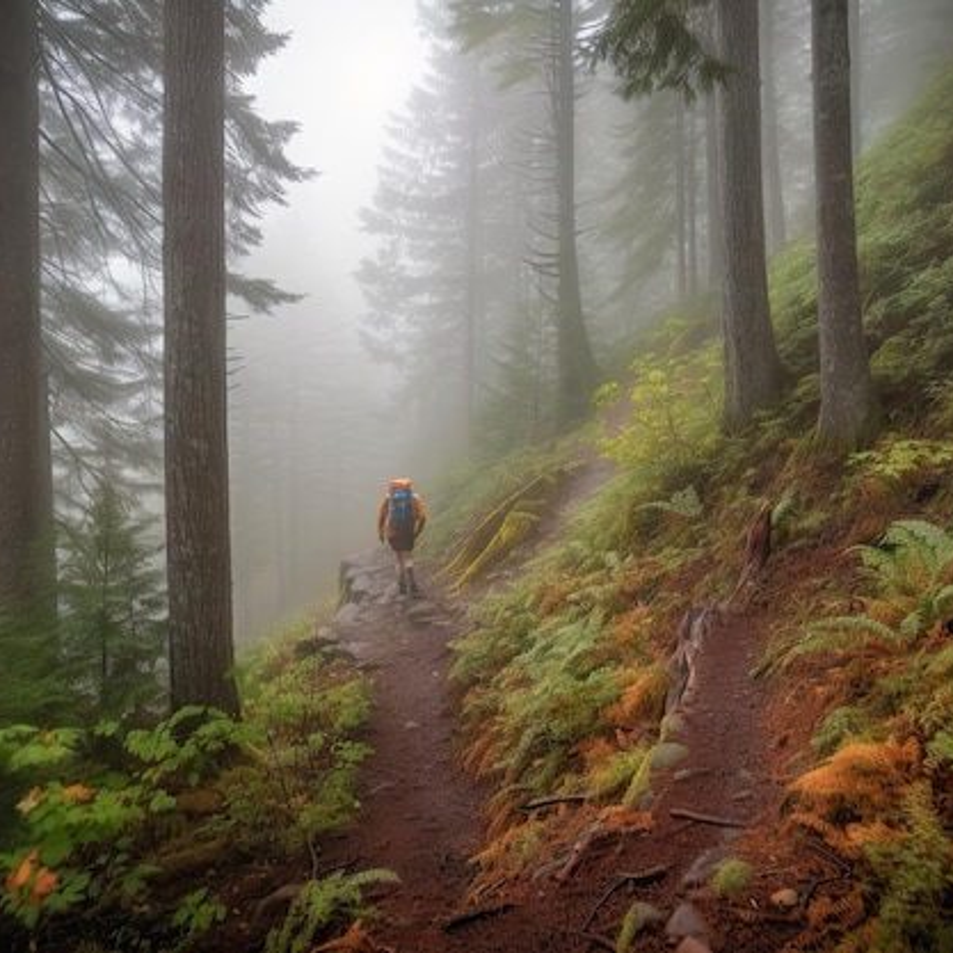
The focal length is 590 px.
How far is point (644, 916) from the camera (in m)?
2.869
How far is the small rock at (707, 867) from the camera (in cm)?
307.0
